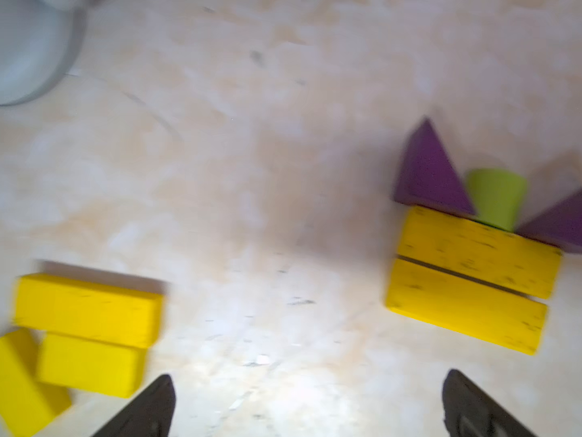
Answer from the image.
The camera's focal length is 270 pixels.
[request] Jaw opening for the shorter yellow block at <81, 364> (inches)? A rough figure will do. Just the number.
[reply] 1
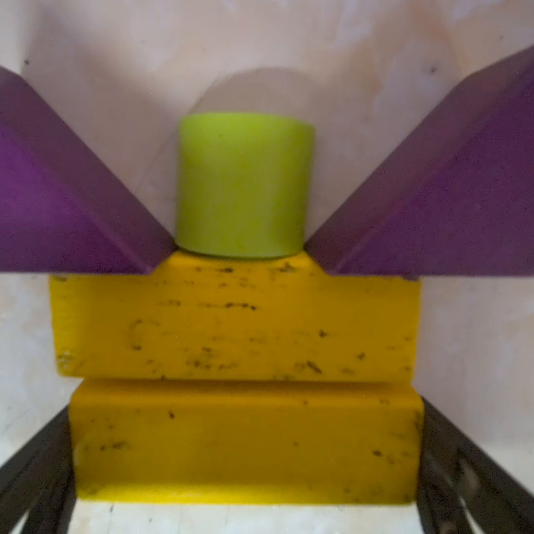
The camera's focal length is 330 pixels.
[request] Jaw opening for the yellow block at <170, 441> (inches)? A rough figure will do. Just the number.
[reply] 1
